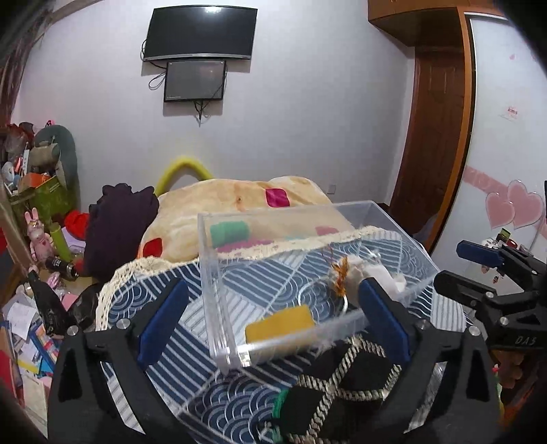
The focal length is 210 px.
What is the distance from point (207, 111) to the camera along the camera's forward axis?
1.245 m

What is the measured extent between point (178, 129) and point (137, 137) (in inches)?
11.97

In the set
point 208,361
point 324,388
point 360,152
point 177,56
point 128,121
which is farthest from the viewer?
point 360,152

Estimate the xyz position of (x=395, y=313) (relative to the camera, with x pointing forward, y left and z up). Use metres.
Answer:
(0.073, -0.053, -0.040)

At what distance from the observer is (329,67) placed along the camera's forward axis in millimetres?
1316

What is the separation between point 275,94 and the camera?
1.329 metres

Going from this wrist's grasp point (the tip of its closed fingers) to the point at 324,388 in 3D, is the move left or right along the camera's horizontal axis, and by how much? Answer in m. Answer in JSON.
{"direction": "right", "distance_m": 0.038}

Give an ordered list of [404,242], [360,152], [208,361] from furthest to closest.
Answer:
[360,152] → [404,242] → [208,361]

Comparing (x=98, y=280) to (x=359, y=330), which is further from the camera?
(x=98, y=280)

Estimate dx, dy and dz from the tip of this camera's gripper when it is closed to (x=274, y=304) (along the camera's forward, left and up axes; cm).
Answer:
(9.8, 0.0, -6.1)

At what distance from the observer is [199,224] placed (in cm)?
21.8

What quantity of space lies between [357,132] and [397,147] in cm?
64.5

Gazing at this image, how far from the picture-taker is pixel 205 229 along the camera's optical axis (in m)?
0.237

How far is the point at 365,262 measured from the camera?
7.77 inches

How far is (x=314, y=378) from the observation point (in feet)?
0.406

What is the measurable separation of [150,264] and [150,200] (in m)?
0.539

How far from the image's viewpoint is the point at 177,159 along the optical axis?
133.7 centimetres

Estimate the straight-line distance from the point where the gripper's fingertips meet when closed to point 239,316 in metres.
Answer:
0.114

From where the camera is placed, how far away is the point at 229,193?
0.727 metres

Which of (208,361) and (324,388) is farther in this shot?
(208,361)

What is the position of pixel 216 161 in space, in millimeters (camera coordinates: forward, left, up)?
(1449, 418, 437)

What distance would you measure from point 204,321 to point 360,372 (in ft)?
0.541

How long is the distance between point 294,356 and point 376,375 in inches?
3.40

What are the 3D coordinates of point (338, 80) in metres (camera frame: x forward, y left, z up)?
(1.395, -0.533, 1.159)

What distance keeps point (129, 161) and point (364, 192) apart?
220.1 cm

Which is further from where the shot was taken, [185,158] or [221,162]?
[221,162]

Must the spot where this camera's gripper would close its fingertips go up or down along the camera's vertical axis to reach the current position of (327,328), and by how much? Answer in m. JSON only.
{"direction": "down", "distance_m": 0.046}
